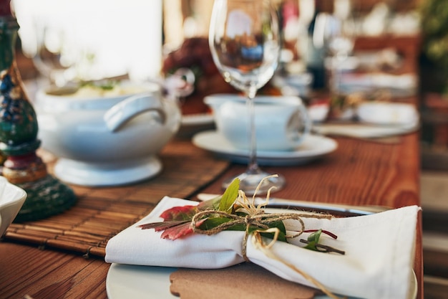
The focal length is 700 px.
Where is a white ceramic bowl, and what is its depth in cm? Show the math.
Location: (106, 133)
Endpoints: (39, 135), (177, 128)
Size in the image = √((177 − 39)² + (135 − 128)²) = 138 px
Actual size ≈ 19.1 cm
Distance = focal length × actual size ÷ size in the image = 700 × 19.1 ÷ 138 = 96.9 cm
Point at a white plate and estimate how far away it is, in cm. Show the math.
Location: (263, 156)
Endpoints: (192, 142), (333, 150)
Size in the image = √((333 − 192)² + (150 − 142)²) = 141 px
Actual size ≈ 21.7 cm
Distance = focal length × actual size ÷ size in the image = 700 × 21.7 ÷ 141 = 107.7 cm
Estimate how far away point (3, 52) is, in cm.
85.5
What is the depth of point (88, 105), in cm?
95.7
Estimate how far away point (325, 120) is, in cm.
136.5
